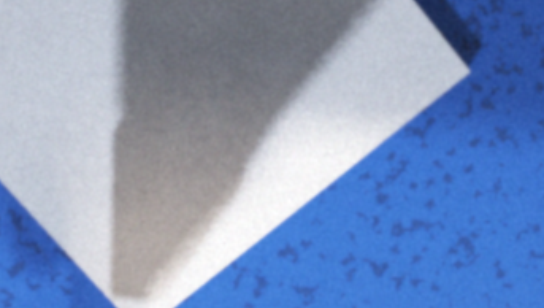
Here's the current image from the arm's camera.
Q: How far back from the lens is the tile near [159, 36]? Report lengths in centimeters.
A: I'd estimate 15.1cm.
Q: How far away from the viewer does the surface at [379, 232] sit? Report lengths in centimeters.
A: 16.0cm.
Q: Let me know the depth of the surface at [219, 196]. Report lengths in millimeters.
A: 157mm, roughly.
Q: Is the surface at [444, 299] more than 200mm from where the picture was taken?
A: no
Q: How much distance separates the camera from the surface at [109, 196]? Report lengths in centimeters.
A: Around 15.7cm.
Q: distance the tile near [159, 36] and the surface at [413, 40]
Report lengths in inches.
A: Around 1.5in.
